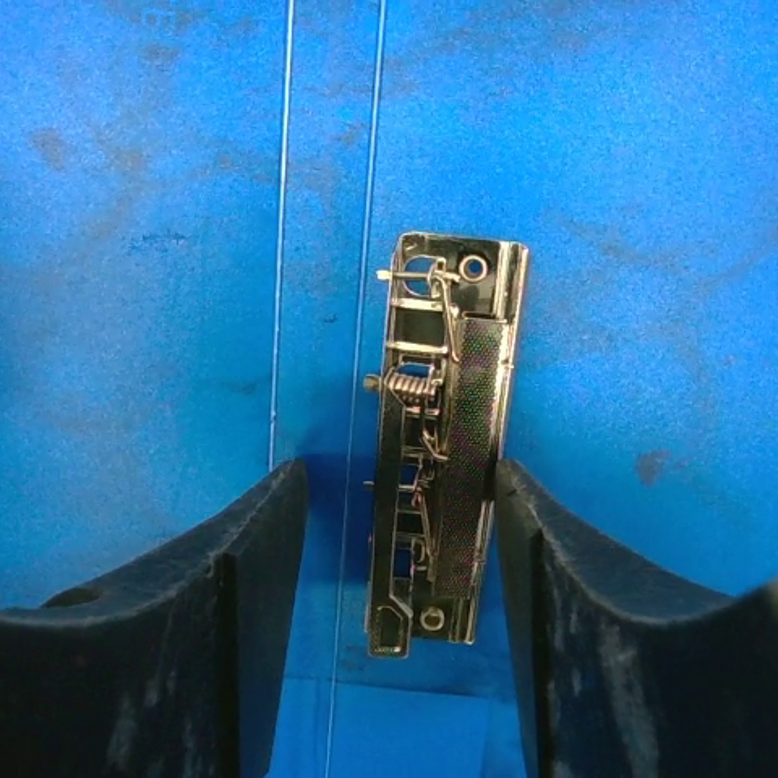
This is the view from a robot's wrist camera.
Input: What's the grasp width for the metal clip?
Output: 27 mm.
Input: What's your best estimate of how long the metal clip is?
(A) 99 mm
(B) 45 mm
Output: (A)
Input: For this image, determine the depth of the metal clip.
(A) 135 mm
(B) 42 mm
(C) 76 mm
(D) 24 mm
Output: (A)
